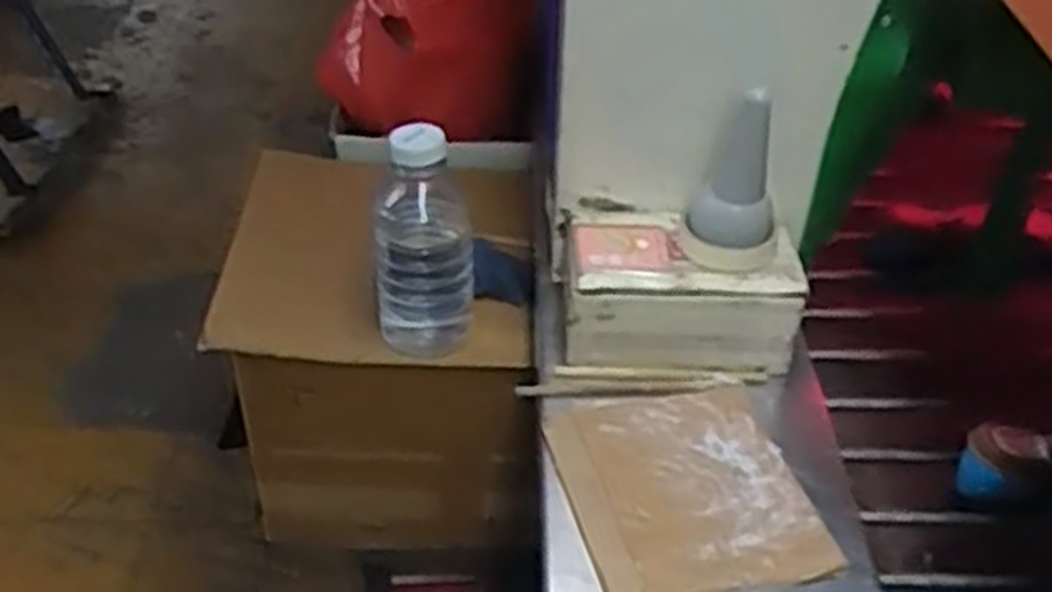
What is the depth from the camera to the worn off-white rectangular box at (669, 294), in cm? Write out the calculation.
Edges: (564, 282), (807, 294)
True size across the view ≈ 21.1 cm
Apparent size = √((807 − 564)² + (294 − 282)²) = 243 px
Focal length ≈ 1080 px
Distance = focal length × true size / apparent size = 1080 × 21.1 / 243 = 93.8 cm
